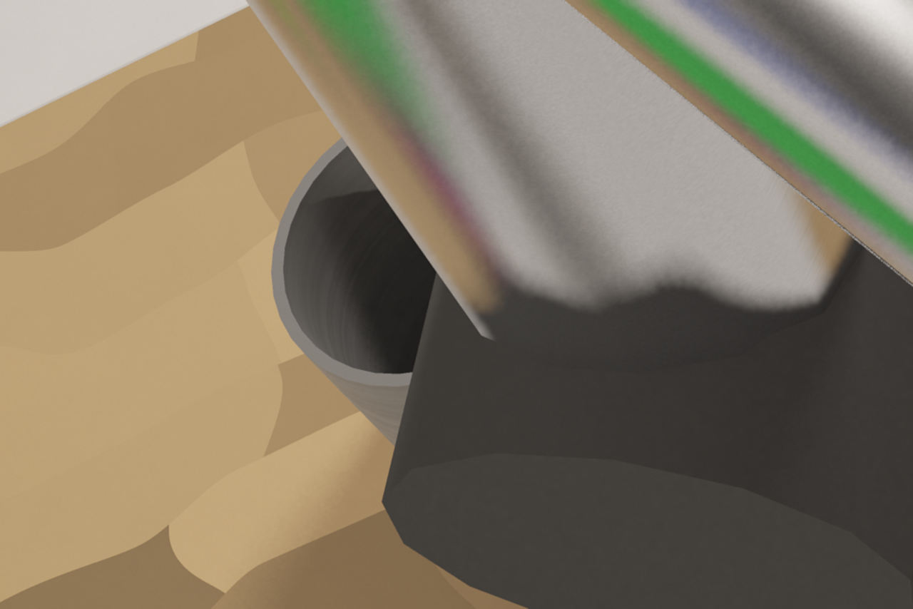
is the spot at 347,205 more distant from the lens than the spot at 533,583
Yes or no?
yes
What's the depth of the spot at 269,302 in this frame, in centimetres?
~78.9 cm
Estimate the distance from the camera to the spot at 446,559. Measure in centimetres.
~57.4 cm
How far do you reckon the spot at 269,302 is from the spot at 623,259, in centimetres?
~32.1 cm
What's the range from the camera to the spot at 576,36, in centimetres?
~42.3 cm
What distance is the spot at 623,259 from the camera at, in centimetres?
~47.7 cm
